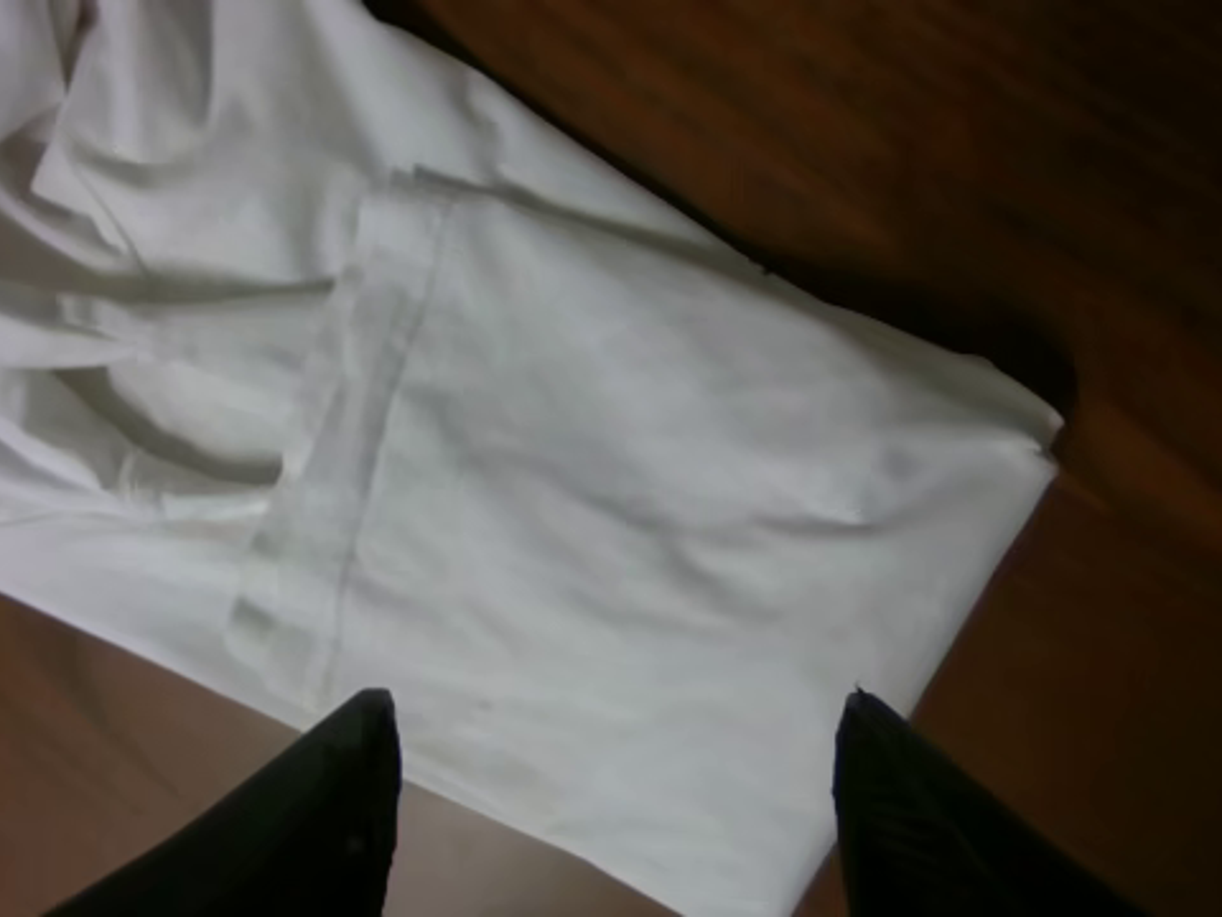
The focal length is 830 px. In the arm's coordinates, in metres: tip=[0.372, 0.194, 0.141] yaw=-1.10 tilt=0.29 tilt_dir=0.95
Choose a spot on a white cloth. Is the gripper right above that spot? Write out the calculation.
White cloth: pixel (635, 520)
Spot straight below the gripper: (691, 487)
Gap right in the image ≈ -0.017 m
Gap up in the image ≈ -0.011 m
Image right, in the arm's axes = (cos(yaw), sin(yaw)) = (cos(-1.10), sin(-1.10)) = (0.454, -0.891)
Image up, in the arm's axes = (-sin(yaw), cos(yaw)) = (0.891, 0.454)
Move = gap right × image right + gap up × image up = -0.017 × (0.454, -0.891) + (-0.011) × (0.891, 0.454) = (-0.018, 0.010) m
New position = tip + move = (0.372, 0.194) + (-0.018, 0.010) = (0.354, 0.204) m
Distance to move = √((-0.018)² + 0.010²) = 0.021 m
Lined up (within 0.02 m)? 0.021 ≥ 0.02, so no
